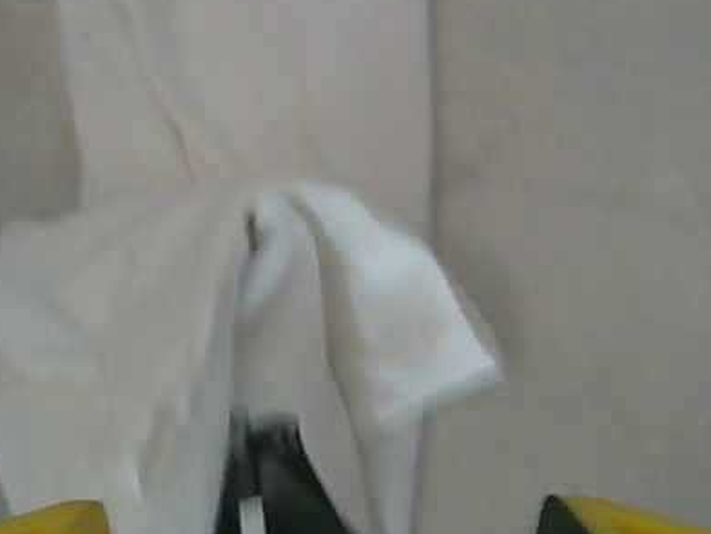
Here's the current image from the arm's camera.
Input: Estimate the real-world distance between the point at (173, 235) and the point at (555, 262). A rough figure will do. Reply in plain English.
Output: The point at (173, 235) and the point at (555, 262) are 12 centimetres apart.
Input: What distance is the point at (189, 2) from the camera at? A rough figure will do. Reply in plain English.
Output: The depth of the point at (189, 2) is 32 centimetres.
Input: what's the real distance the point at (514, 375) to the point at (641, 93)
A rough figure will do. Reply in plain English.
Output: The distance from the point at (514, 375) to the point at (641, 93) is 9 centimetres.
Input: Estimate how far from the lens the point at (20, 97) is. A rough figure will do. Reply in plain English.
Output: The z-distance from the camera to the point at (20, 97) is 39 centimetres.
